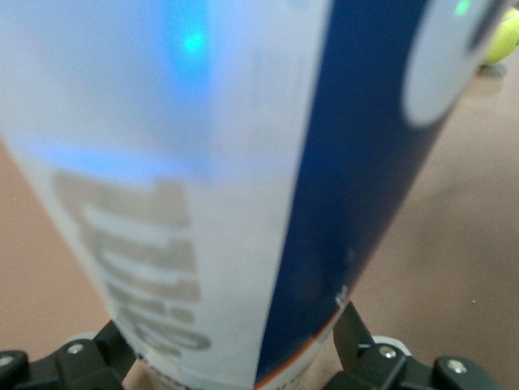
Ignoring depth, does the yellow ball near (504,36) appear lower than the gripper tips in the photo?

No.

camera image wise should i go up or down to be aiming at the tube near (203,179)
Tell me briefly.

Shift up, then it points at the tube near (203,179).

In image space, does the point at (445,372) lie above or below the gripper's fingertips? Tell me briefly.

The point at (445,372) appears below the gripper's fingertips in the photo.

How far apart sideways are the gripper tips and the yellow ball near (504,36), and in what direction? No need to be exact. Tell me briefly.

Just about 30 cm right.

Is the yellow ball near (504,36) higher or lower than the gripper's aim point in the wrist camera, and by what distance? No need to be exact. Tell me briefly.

23 cm up relative to the gripper axis.

